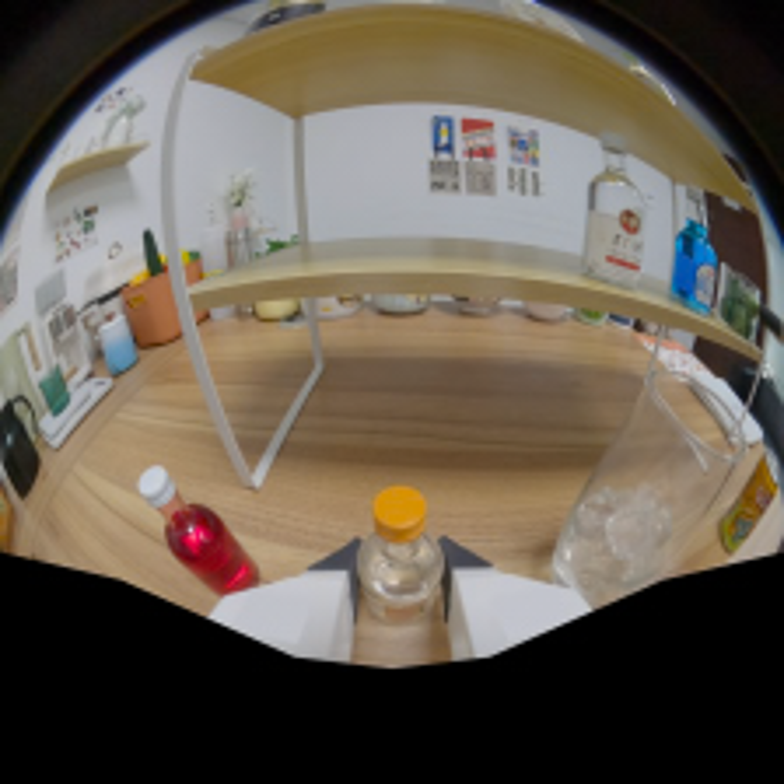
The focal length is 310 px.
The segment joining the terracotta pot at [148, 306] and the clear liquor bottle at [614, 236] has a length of 69.9 cm.
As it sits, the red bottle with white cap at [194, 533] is 9.7 cm tall.
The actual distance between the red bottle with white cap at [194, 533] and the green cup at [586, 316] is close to 68.6 cm.
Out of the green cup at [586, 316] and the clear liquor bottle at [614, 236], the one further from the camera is the green cup.
